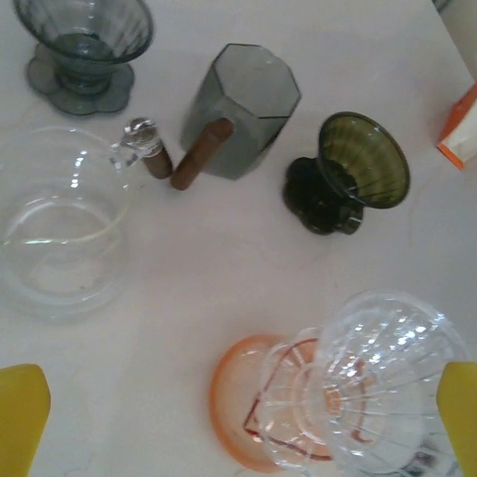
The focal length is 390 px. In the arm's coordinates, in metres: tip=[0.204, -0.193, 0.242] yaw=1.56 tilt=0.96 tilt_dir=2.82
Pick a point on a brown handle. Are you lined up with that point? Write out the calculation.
Brown handle: pixel (217, 131)
Spot straight below the gripper: (116, 411)
Offset right in the picture ≈ 0.039 m
Offset up in the picture ≈ 0.193 m
Picture right, in the arm's axes = (cos(yaw), sin(yaw)) = (cos(1.56), sin(1.56)) = (0.011, 1.000)
Picture up, in the arm's axes = (-sin(yaw), cos(yaw)) = (-1.000, 0.011)
Move = offset right × picture right + offset up × picture up = 0.039 × (0.011, 1.000) + 0.193 × (-1.000, 0.011) = (-0.193, 0.041) m
Goal = tip + move = (0.204, -0.193) + (-0.193, 0.041) = (0.011, -0.152) m
Length of the move = √((-0.193)² + 0.041²) = 0.197 m
Lined up (within 0.02 m)? 0.197 ≥ 0.02, so no
